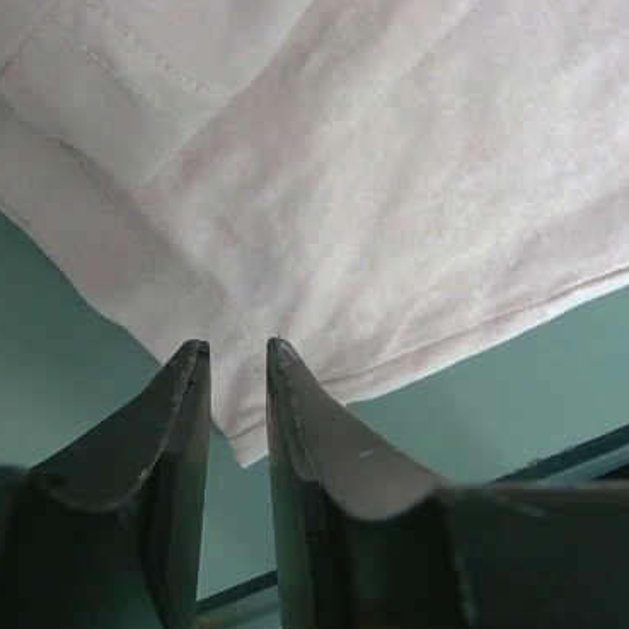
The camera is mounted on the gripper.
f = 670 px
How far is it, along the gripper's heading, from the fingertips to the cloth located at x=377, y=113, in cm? About 3.6 cm
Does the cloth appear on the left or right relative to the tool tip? Right
